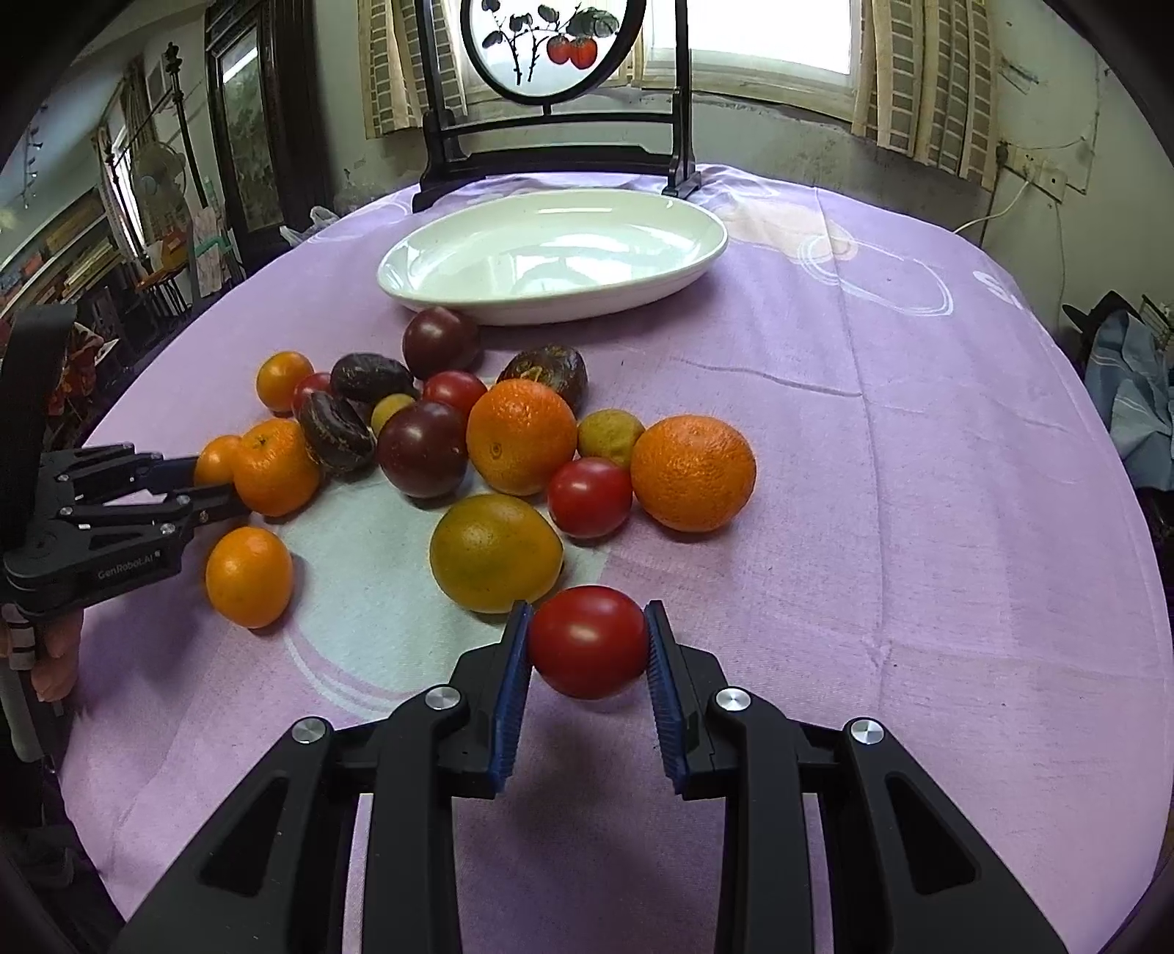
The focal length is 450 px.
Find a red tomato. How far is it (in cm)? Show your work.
Location: (588, 641)
Opposite edges: (529, 642), (649, 642)
Apparent size = 649 - 529 = 120 px
Real size: about 2.8 cm
Distance = focal length * real size / apparent size = 450 * 2.8 / 120 = 10.5 cm
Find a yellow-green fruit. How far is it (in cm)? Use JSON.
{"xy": [496, 551], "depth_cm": 12.7}
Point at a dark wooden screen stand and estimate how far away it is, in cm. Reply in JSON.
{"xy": [555, 158], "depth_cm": 45.5}
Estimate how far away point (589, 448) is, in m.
0.171
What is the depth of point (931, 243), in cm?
35.1
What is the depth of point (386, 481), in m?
0.188
